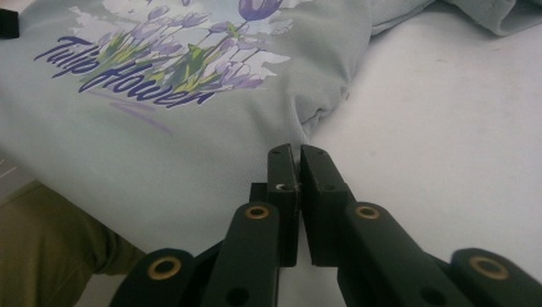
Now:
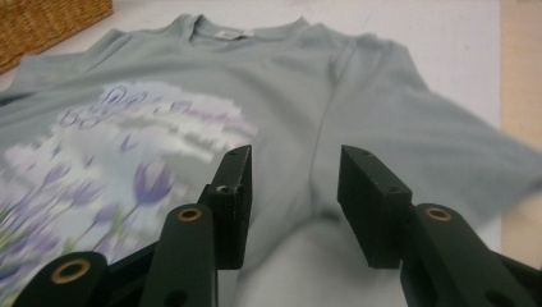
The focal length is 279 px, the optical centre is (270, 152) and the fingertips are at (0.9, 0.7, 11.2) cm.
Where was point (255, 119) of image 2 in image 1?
out of view
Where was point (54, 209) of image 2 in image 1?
[167, 30]
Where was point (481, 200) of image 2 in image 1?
out of view
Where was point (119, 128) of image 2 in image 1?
out of view
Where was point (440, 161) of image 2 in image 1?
out of view
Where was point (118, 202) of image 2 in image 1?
[227, 21]
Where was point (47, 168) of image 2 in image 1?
[147, 10]
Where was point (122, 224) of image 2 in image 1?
[237, 31]
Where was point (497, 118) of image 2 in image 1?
out of view
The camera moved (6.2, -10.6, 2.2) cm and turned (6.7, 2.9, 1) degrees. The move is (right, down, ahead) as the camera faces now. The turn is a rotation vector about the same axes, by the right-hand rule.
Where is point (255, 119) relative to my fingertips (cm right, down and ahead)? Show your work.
Match in image 1: out of view, so can't triangulate
Depth by eye ≈ 22.9 cm
Right of the camera = (x − centre x) × depth / focal length = (255 − 270) × 22.9 / 279 = -1.2 cm
Down from the camera = (y − centre y) × depth / focal length = (119 − 152) × 22.9 / 279 = -2.7 cm
Offset = (right, down, depth) − fingertips = (-1.2, -2.7, 22.9) − (0.9, 0.7, 11.2) = (-2.1, -3.4, 11.7) cm
Between the fingers? no
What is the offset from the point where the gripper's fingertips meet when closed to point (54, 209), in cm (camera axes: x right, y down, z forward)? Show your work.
Match in image 1: (167, 30)
Lens distortion: small
Corrected for the turn = (167, 30) rotated by (-6.7, -2.9, -1) degrees = (154, 67)
Shift in y = 67 − 209 = -142 px
Pixels from centre = 67 − 152 = -85 px
Depth = (focal length × move down − pixels from centre × move ahead) / shift = (279 × (-10.6) − (-85) × 2.2) / (-142) = (-2957.4 − (-187)) / (-142) = -2770.4 / (-142) = 19.5 cm
Right of the camera ≈ -15.3 cm
Down from the camera ≈ 4.0 cm
Offset = (right, down, depth) − fingertips = (-15.3, 4.0, 19.5) − (0.9, 0.7, 11.2) = (-16.2, 3.3, 8.3) cm
Between the fingers? no
